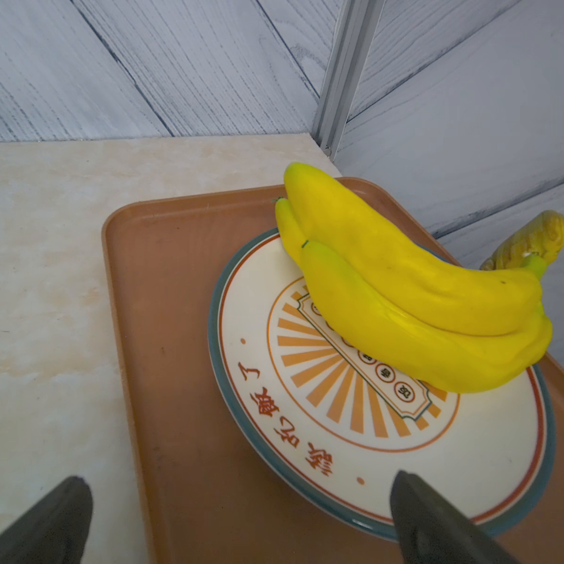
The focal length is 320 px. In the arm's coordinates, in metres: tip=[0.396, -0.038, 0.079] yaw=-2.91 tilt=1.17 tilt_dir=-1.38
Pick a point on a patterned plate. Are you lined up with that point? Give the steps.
Patterned plate: pixel (338, 419)
Where the gripper would land if lowered vertically: (231, 510)
Offset right in the picture ~ 0.054 m
Offset up in the picture ~ 0.038 m
Picture right, in the arm's axes = (cos(yaw), sin(yaw)) = (cos(-2.91), sin(-2.91)) = (-0.973, -0.230)
Picture up, in the arm's axes = (-sin(yaw), cos(yaw)) = (0.230, -0.973)
Move = offset right * picture right + offset up * picture up = 0.054 * (-0.973, -0.230) + 0.038 * (0.230, -0.973) = (-0.044, -0.049) m
Goal = tip + move = (0.396, -0.038) + (-0.044, -0.049) = (0.352, -0.087) m
Distance to move = sqrt((-0.044)**2 + (-0.049)**2) = 0.066 m
Lined up (within 0.02 m)? 0.066 >= 0.02, so no
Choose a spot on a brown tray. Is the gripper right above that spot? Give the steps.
Brown tray: pixel (222, 512)
Where the gripper would land if lowered vertically: (231, 510)
Offset right in the picture ~ -0.003 m
Offset up in the picture ~ 0.000 m
Picture right, in the arm's axes = (cos(yaw), sin(yaw)) = (cos(-2.91), sin(-2.91)) = (-0.973, -0.230)
Picture up, in the arm's axes = (-sin(yaw), cos(yaw)) = (0.230, -0.973)
Move = offset right * picture right + offset up * picture up = -0.003 * (-0.973, -0.230) + 0.000 * (0.230, -0.973) = (0.003, 0.001) m
Goal = tip + move = (0.396, -0.038) + (0.003, 0.001) = (0.399, -0.037) m
Distance to move = sqrt(0.003**2 + 0.001**2) = 0.003 m
Lined up (within 0.02 m)? 0.003 < 0.02, so yes
